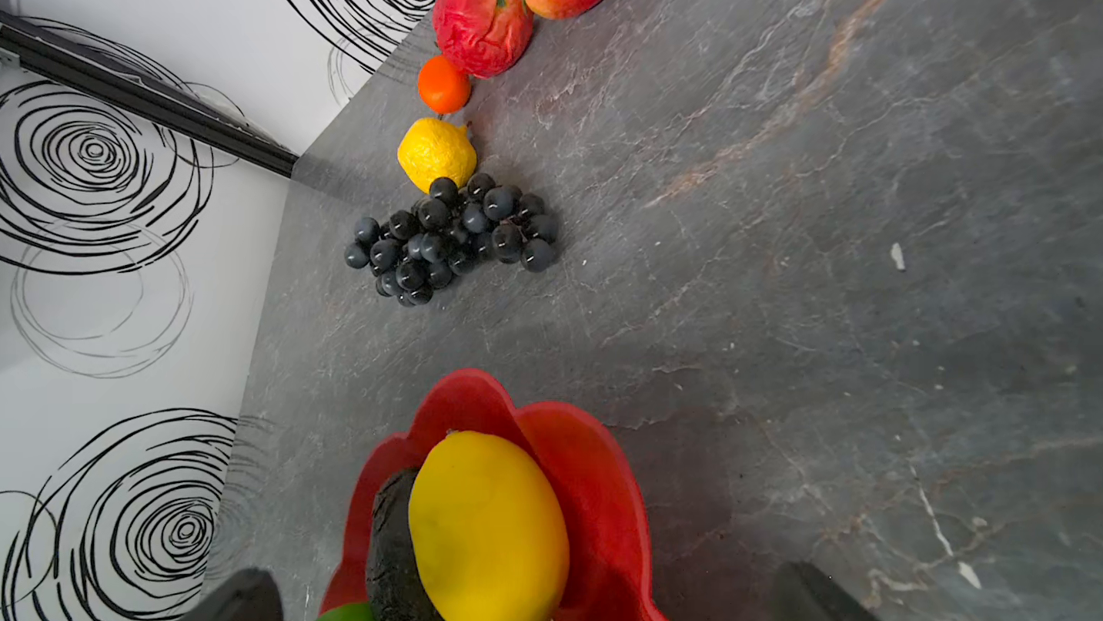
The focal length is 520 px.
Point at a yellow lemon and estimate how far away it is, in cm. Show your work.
Location: (490, 541)
Endpoints: (416, 557), (565, 527)
Size in pixels = √((565 - 416)² + (557 - 527)²) = 152 px
Real size ≈ 6.4 cm
Depth = focal length × real size / size in pixels = 520 × 6.4 / 152 = 21.9 cm
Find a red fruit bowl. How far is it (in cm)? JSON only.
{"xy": [567, 441], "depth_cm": 20.9}
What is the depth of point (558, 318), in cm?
28.9
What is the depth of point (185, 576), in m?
0.694
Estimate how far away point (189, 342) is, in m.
0.751
